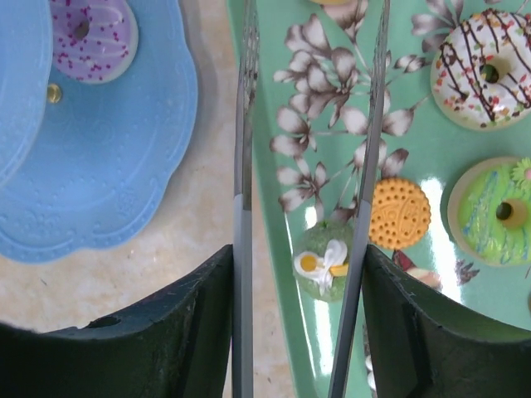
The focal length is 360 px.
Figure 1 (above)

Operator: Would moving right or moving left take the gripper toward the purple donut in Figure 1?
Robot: left
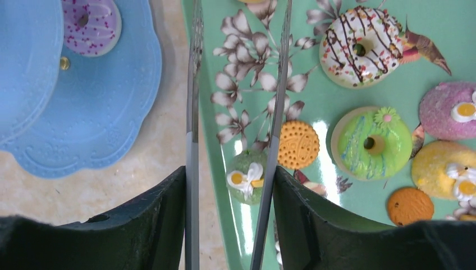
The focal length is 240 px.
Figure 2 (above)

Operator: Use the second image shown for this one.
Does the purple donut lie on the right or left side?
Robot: left
